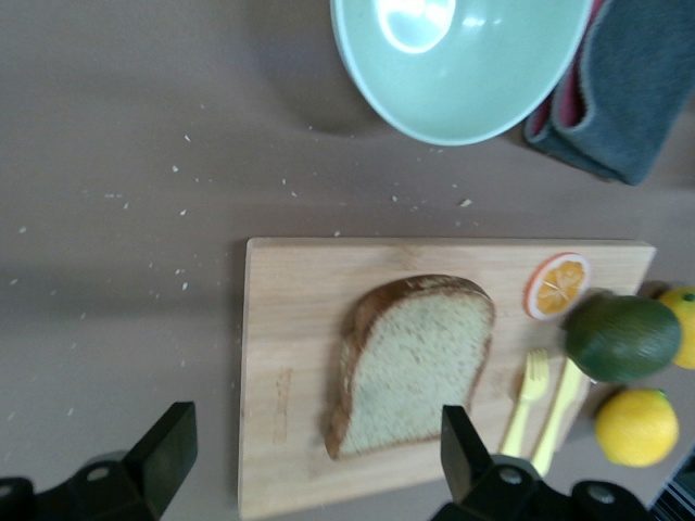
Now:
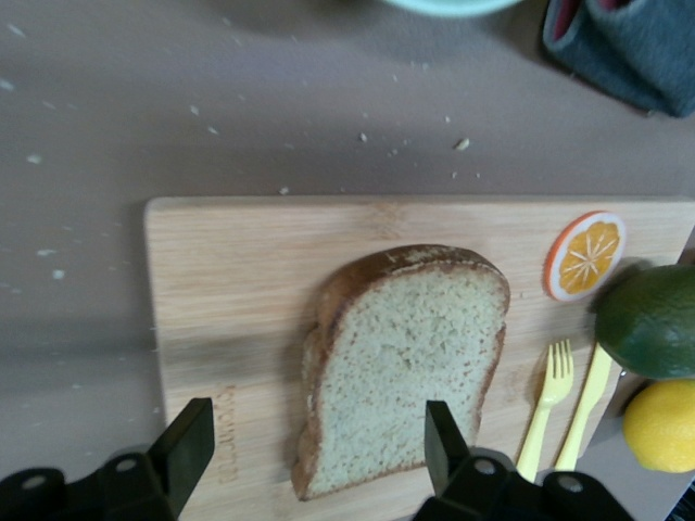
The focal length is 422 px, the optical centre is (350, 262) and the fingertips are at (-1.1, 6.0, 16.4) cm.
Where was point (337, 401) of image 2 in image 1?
[366, 385]
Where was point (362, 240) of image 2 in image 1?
[389, 270]
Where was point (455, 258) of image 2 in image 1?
[455, 286]
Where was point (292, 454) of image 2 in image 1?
[327, 424]
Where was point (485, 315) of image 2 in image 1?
[477, 328]
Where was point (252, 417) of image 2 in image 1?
[302, 394]
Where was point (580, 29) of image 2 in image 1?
[549, 132]
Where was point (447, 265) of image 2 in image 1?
[449, 291]
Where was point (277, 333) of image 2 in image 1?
[325, 333]
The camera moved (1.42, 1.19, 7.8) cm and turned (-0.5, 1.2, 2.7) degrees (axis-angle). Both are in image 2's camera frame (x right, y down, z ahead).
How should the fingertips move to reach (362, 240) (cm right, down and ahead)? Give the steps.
Match in image 1: (389, 270)
Lens distortion: small
With the camera's turn undone = (389, 270) rotated by (0.5, -1.2, -2.7) degrees = (380, 265)
Parallax in y = 265 - 240 = 25 px
Pixels from centre = 265 - 262 = 3 px
Depth = (focal length · move down - pixels from centre · move ahead) / parallax = (422 · 1.19 - 3 · 7.8) / 25 = (502.18 - 23.4) / 25 = 478.78 / 25 = 19.2 cm
Right of the camera = (x - centre x) · depth / focal length = (362 - 350) · 19.2 / 422 = 0.5 cm
Down from the camera = (y - centre y) · depth / focal length = (240 - 262) · 19.2 / 422 = -1.0 cm
From the fingertips = (right, down, depth) - fingertips = (0.5, -1.0, 19.2) - (-1.1, 6.0, 16.4) = (1.6, -7.0, 2.8) cm
Between the fingers? no
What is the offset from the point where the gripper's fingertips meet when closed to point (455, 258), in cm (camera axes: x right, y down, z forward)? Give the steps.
Match in image 1: (455, 286)
Lens distortion: small
With the camera's turn undone = (455, 286) rotated by (0.5, -1.2, -2.7) degrees = (447, 277)
Parallax in y = 277 - 258 = 19 px
Pixels from centre = 277 - 262 = 15 px
Depth = (focal length · move down - pixels from centre · move ahead) / parallax = (422 · 1.19 - 15 · 7.8) / 19 = (502.18 - 117) / 19 = 385.18 / 19 = 20.3 cm
Right of the camera = (x - centre x) · depth / focal length = (455 - 350) · 20.3 / 422 = 5.1 cm
Down from the camera = (y - centre y) · depth / focal length = (258 - 262) · 20.3 / 422 = -0.2 cm
From the fingertips = (right, down, depth) - fingertips = (5.1, -0.2, 20.3) - (-1.1, 6.0, 16.4) = (6.2, -6.2, 3.9) cm
Between the fingers? no
